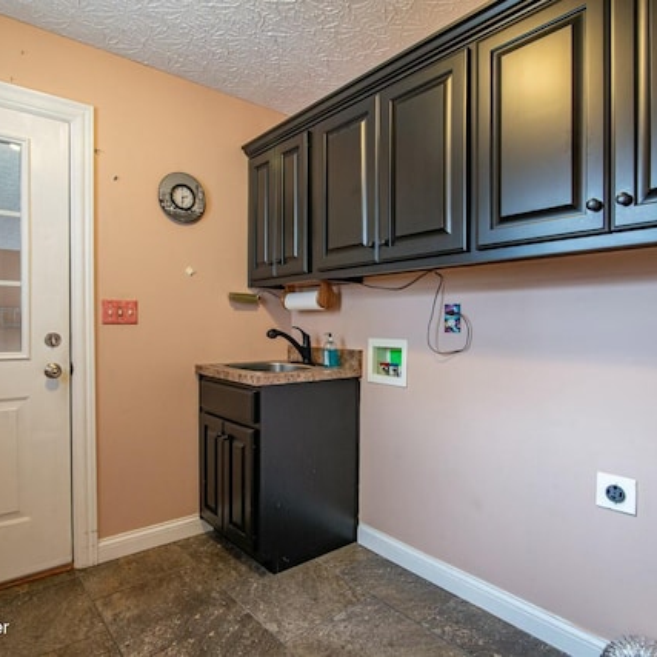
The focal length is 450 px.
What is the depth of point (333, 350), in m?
2.47
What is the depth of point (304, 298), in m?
2.53
